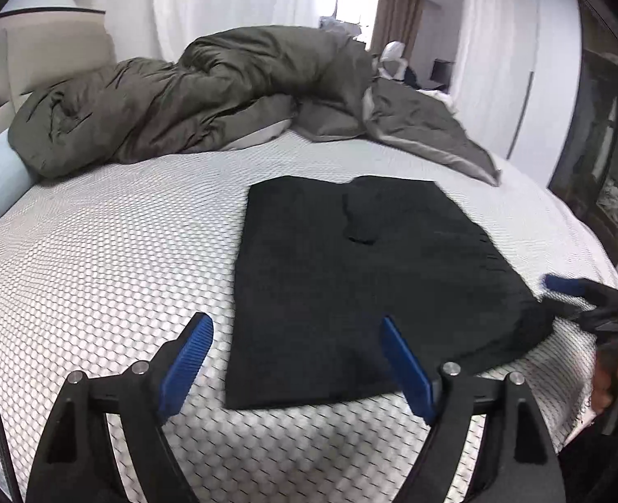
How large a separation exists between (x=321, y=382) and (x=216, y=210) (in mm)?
233

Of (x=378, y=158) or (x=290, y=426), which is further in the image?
(x=378, y=158)

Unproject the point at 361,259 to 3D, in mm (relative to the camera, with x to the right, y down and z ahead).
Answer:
(46, 7, 218)

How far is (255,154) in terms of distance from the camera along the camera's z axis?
0.457 meters

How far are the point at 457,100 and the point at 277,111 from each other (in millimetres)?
1718

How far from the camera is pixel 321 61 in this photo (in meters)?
0.560

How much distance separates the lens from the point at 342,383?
13.5cm

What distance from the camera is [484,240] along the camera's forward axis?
266 millimetres

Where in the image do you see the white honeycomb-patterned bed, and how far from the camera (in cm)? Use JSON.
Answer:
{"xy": [98, 257], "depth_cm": 19.8}

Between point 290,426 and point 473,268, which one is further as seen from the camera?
point 473,268

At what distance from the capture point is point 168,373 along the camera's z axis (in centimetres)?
7.5

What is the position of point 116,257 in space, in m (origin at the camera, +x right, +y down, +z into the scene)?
(-0.195, 0.006, 0.204)

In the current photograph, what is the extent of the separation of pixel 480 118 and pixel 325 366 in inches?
87.65

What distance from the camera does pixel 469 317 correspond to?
184 mm

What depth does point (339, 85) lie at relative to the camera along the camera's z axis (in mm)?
583

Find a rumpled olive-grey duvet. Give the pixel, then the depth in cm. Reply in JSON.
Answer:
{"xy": [188, 104], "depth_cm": 40.3}

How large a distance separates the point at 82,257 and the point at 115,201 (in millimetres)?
124

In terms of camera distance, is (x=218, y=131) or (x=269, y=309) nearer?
(x=269, y=309)

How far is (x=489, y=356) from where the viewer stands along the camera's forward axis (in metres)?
0.163
